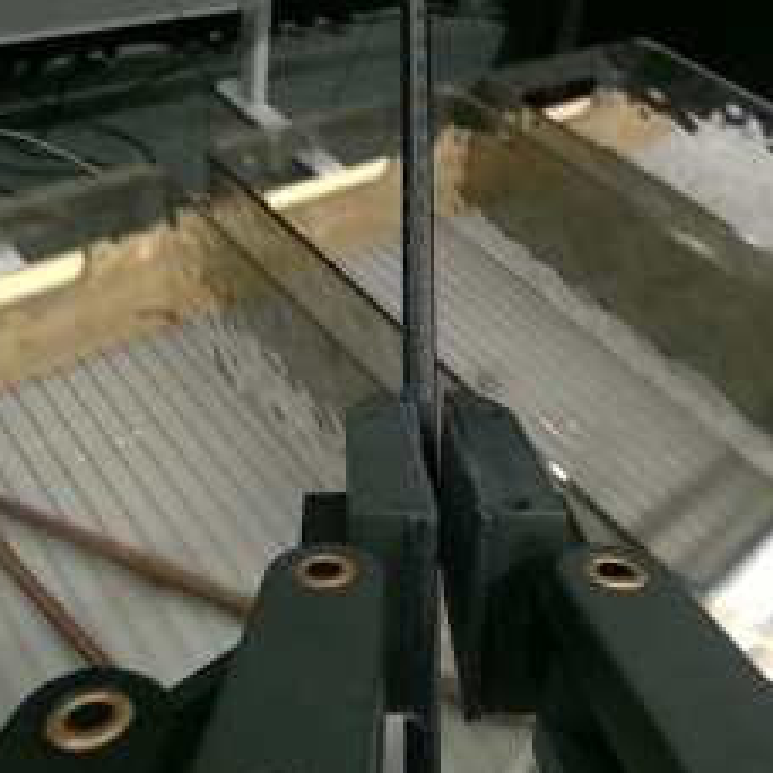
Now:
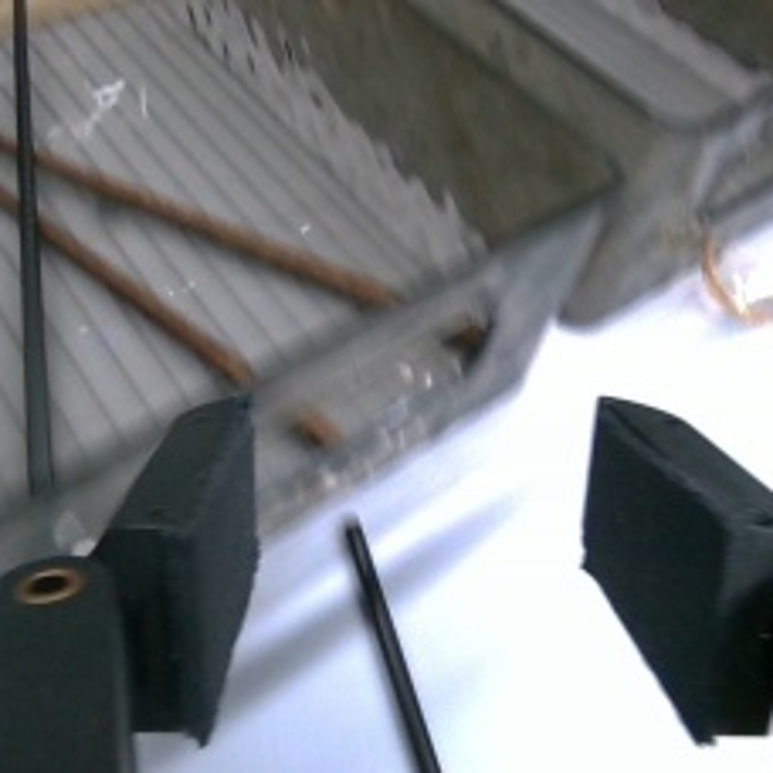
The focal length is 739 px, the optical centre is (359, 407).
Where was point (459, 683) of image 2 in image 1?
out of view
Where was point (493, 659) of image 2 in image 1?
out of view
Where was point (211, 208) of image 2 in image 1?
[249, 568]
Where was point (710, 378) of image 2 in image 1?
hidden
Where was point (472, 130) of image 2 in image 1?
hidden
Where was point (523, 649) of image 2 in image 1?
out of view
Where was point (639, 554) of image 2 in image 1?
on the gripper
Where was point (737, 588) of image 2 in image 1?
on the gripper
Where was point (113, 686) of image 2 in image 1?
on the gripper
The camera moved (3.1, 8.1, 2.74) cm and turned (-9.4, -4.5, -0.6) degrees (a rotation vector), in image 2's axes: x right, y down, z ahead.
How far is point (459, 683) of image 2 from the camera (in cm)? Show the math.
Same point in image 1: out of view, so can't triangulate
Depth by eye ≈ 17.6 cm
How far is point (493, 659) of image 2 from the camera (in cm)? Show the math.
Same point in image 1: out of view, so can't triangulate
Depth by eye ≈ 18.0 cm
